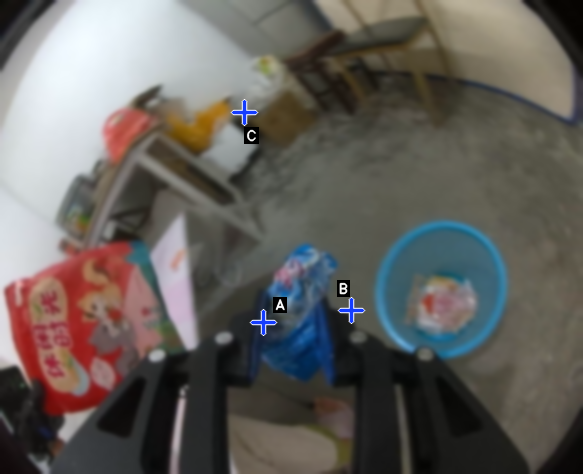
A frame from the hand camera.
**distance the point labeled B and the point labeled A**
59.4cm

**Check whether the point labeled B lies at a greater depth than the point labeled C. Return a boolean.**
false

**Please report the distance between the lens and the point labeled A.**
9.4cm

